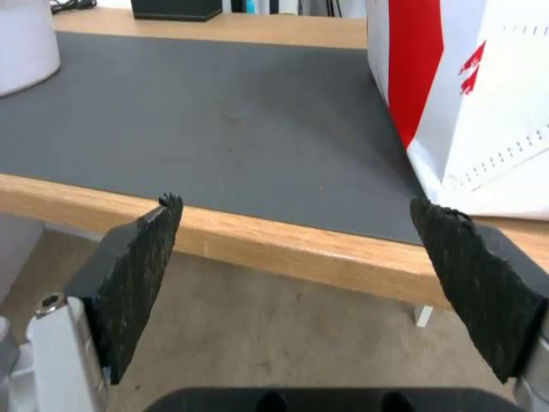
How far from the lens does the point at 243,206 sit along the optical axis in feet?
0.788

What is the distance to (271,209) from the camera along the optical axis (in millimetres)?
238

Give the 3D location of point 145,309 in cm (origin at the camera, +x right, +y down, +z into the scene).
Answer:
(-4.5, 2.7, 9.6)

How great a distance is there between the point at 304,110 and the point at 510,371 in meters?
0.302

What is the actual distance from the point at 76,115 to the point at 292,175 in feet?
0.933

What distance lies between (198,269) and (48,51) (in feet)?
3.066

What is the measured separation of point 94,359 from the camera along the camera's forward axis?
7.3 centimetres

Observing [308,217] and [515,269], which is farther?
[308,217]

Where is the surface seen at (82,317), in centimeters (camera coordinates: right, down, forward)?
(-5.0, 2.2, 7.1)

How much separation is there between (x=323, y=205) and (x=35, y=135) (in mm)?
330

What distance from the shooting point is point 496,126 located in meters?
0.190

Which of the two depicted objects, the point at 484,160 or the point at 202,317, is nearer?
the point at 484,160

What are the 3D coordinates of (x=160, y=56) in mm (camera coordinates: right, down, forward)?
(-207, -199, 494)

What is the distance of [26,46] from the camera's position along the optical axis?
368 mm

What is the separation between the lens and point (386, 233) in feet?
0.723

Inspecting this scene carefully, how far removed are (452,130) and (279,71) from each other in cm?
29.8

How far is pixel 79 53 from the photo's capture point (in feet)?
1.672

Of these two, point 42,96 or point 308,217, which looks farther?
point 42,96

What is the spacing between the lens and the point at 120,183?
26.0 cm

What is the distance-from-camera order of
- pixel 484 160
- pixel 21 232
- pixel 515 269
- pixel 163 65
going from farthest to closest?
pixel 21 232 → pixel 163 65 → pixel 484 160 → pixel 515 269

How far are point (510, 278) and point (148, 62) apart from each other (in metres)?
0.528

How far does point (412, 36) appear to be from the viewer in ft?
0.733

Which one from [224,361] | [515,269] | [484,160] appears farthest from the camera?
[224,361]
